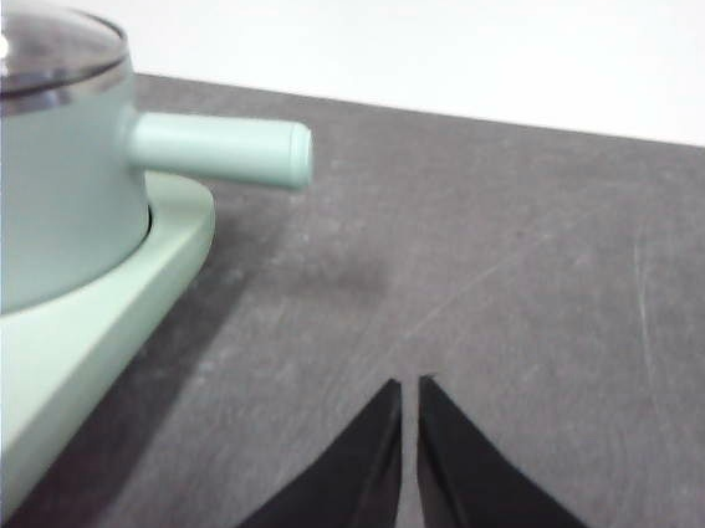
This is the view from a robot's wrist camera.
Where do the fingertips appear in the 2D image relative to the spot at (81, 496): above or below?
Above
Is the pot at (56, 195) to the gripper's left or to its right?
Left
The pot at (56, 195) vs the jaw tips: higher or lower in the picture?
Higher
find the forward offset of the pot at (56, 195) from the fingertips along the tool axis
Roughly 11.8 cm
